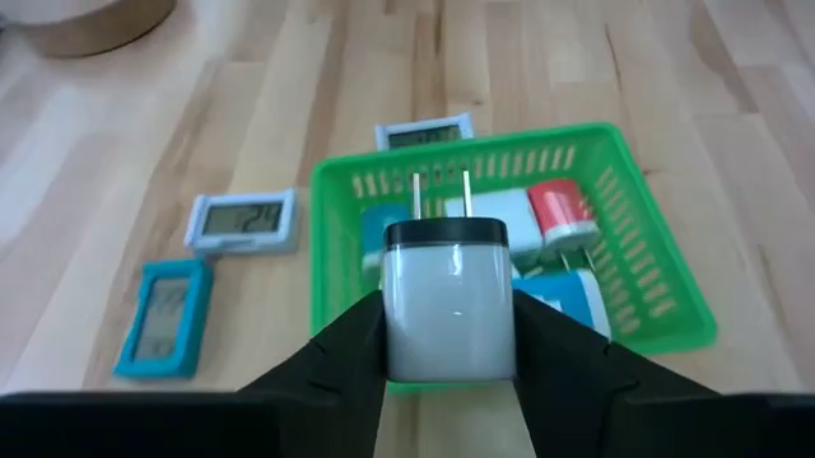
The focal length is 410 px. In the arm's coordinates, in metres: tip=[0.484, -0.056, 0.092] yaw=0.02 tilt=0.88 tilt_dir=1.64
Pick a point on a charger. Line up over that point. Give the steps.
Charger: pixel (448, 300)
Going straight down, the gripper lands at: (449, 305)
Gap right in the image ≈ -0.001 m
Gap up in the image ≈ -0.008 m
Image right, in the arm's axes = (cos(yaw), sin(yaw)) = (cos(0.02), sin(0.02)) = (1.000, 0.020)
Image up, in the arm's axes = (-sin(yaw), cos(yaw)) = (-0.020, 1.000)
Move = gap right * image right + gap up * image up = -0.001 * (1.000, 0.020) + (-0.008) * (-0.020, 1.000) = (-0.001, -0.008) m
Target = tip + move = (0.484, -0.056) + (-0.001, -0.008) = (0.483, -0.064) m
Length of the move = sqrt((-0.001)^2 + (-0.008)^2) = 0.008 m
Lined up to begin with (within 0.02 m)? 0.008 < 0.02, so yes
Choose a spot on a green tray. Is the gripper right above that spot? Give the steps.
Green tray: pixel (662, 295)
Going straight down, the gripper lands at: (449, 305)
Gap right in the image ≈ 0.089 m
Gap up in the image ≈ 0.024 m
Image right, in the arm's axes = (cos(yaw), sin(yaw)) = (cos(0.02), sin(0.02)) = (1.000, 0.020)
Image up, in the arm's axes = (-sin(yaw), cos(yaw)) = (-0.020, 1.000)
Move = gap right * image right + gap up * image up = 0.089 * (1.000, 0.020) + 0.024 * (-0.020, 1.000) = (0.089, 0.026) m
Target = tip + move = (0.484, -0.056) + (0.089, 0.026) = (0.573, -0.030) m
Length of the move = sqrt(0.089^2 + 0.026^2) = 0.093 m
Lined up (within 0.02 m)? 0.093 >= 0.02, so no
